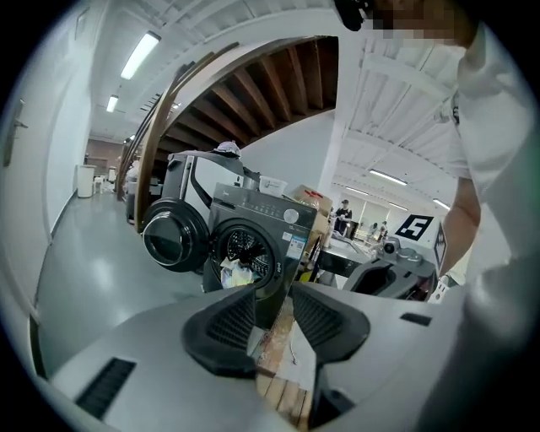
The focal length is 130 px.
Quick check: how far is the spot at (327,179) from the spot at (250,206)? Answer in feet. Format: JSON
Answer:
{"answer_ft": 8.0}
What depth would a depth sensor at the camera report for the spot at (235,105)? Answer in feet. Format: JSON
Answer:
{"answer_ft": 4.0}
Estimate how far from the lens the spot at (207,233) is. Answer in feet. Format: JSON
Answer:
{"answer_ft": 2.3}
